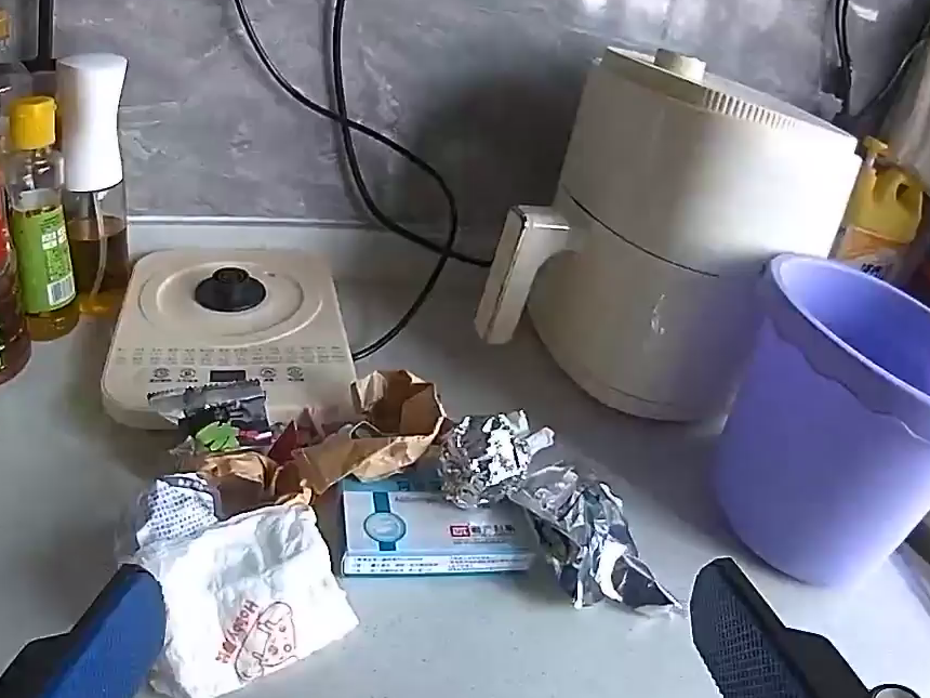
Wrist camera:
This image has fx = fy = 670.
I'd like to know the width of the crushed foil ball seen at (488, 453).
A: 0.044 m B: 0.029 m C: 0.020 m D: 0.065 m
D
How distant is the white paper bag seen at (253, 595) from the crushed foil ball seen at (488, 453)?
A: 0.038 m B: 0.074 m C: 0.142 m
C
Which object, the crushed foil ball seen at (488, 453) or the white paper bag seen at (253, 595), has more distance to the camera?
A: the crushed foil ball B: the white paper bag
A
